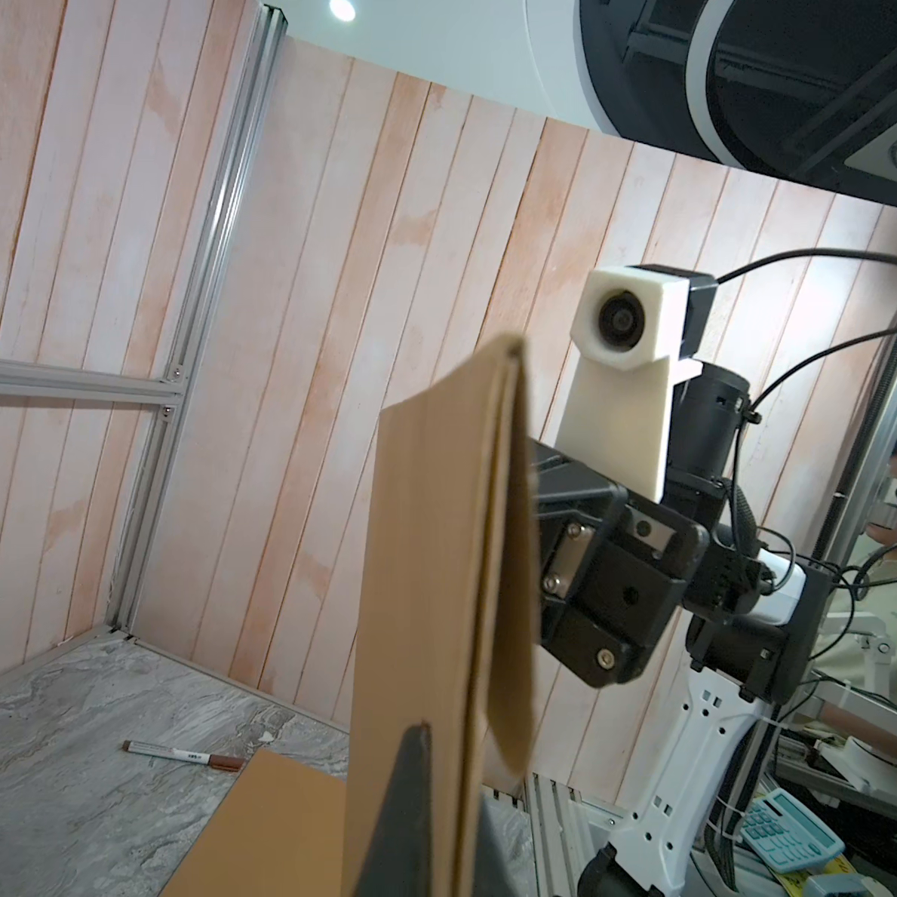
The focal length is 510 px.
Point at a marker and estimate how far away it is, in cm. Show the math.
Position in the image: (226, 763)
Edges: (124, 747), (243, 766)
Span in pixels = sqrt((243 - 124)**2 + (766 - 747)**2) = 121 px
Actual span ~ 13.9 cm
Distance = focal length * actual span / span in pixels = 510 * 13.9 / 121 = 58.6 cm
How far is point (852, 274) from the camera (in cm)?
72.4
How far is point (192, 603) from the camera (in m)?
0.848
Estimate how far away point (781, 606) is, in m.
0.458
